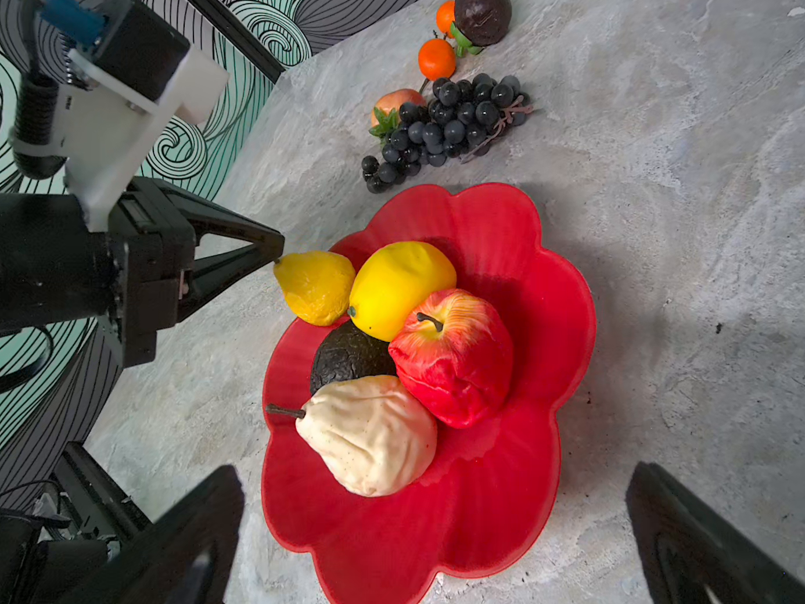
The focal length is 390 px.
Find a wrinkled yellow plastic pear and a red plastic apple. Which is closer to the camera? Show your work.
Wrinkled yellow plastic pear: at (315, 287), depth ≈ 28.7 cm
Red plastic apple: at (455, 356), depth ≈ 20.4 cm
Depths: 20.4 < 28.7
Closer to the camera: red plastic apple
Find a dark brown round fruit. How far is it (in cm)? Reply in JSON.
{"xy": [482, 10], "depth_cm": 39.8}
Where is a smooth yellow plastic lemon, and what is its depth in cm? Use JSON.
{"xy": [398, 287], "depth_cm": 24.8}
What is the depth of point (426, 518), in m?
0.225
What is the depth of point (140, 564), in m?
0.064
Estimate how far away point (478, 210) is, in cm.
28.1
